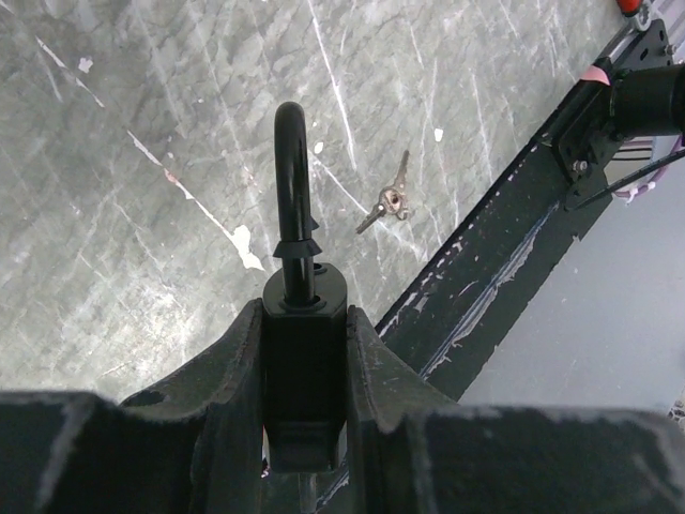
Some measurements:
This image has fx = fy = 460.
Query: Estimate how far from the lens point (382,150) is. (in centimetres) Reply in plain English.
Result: The camera is separated from point (382,150) by 33.9 cm.
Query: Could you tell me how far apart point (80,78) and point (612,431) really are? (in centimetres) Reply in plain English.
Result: Measured point to point, point (80,78) and point (612,431) are 27.5 cm apart.
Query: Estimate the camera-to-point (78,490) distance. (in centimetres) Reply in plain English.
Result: Relative to the camera, point (78,490) sits at a depth of 3.7 cm.
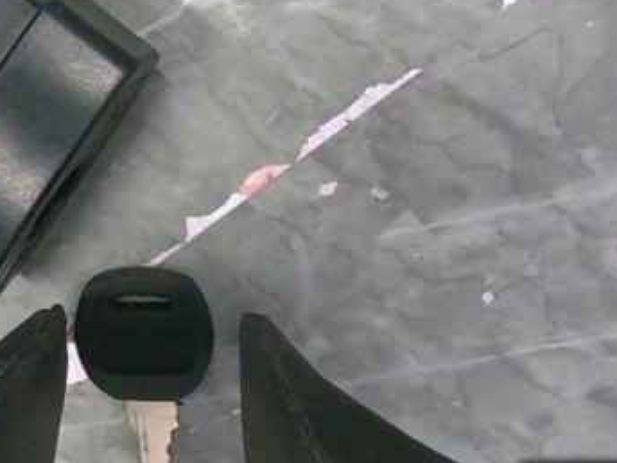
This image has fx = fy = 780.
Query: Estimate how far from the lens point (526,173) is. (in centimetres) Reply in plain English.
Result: The camera is separated from point (526,173) by 14.4 cm.
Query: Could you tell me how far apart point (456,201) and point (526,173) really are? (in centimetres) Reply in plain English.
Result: Measured point to point, point (456,201) and point (526,173) are 1.3 cm apart.
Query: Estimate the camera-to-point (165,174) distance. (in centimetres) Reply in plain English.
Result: Relative to the camera, point (165,174) sits at a depth of 14.2 cm.
